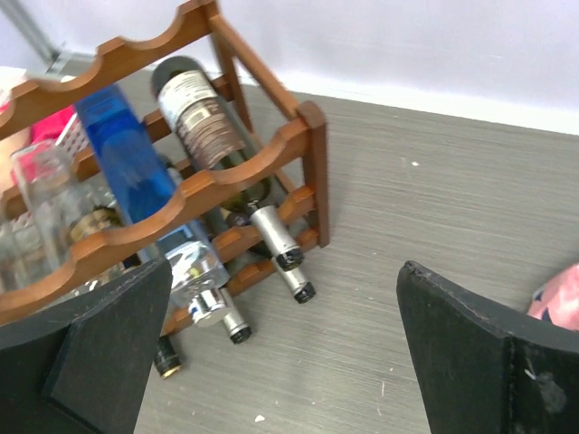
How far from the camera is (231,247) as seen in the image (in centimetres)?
41.7

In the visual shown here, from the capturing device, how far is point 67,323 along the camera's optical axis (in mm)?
85

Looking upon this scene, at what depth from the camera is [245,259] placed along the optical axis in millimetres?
533

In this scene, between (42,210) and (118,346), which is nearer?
(118,346)

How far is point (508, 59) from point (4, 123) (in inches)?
25.05

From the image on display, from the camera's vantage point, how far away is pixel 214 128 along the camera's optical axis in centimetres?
42.3

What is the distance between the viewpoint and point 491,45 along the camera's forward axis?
1.787 feet

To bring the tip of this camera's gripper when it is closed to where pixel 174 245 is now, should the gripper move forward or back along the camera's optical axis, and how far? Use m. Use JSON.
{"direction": "forward", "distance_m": 0.208}

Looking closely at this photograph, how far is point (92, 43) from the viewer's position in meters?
0.783

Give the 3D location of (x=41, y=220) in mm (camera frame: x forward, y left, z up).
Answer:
(428, 274, -4)

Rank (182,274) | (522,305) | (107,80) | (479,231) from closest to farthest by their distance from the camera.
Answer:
(182,274) → (107,80) → (522,305) → (479,231)

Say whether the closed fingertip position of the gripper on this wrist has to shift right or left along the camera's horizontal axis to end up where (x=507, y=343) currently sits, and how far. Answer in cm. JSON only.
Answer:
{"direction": "right", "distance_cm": 4.6}

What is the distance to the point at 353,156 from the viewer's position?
620 millimetres

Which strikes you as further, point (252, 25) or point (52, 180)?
point (252, 25)

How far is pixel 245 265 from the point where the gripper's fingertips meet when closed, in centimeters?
38.6

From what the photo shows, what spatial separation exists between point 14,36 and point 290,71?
0.553 meters

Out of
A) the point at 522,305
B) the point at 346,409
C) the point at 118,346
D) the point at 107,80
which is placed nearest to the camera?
the point at 118,346

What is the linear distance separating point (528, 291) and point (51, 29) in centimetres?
96.1

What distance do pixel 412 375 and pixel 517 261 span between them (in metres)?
0.210

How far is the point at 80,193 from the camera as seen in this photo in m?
0.454

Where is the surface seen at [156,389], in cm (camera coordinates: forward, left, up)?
(49.3, 17.0, -22.0)

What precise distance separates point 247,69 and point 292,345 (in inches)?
13.22

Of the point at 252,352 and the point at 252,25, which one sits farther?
the point at 252,25

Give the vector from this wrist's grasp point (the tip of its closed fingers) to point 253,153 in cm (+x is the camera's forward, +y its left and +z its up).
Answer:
(27.7, 3.5, 8.9)

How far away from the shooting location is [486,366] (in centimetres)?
8.3

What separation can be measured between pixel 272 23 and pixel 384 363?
1.733 feet

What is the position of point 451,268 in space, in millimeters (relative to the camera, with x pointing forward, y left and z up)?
(525, -219, -69)
